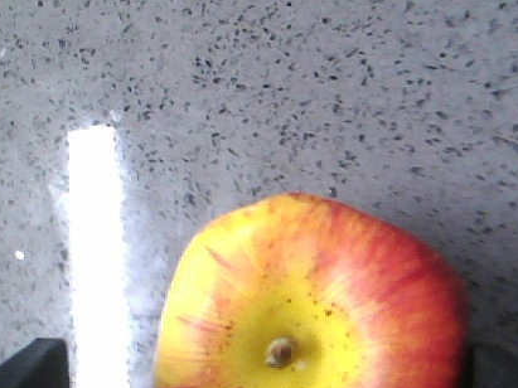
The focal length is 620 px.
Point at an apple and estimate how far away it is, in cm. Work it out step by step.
Location: (311, 345)
Edges: (159, 333), (458, 383)
Span in pixels = sqrt((458 - 159)**2 + (383 - 333)**2) = 303 px
True span ~ 5.7 cm
Depth = focal length * true span / span in pixels = 620 * 5.7 / 303 = 11.7 cm
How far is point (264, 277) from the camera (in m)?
0.115
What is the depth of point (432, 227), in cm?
17.7
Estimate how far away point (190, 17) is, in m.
0.201
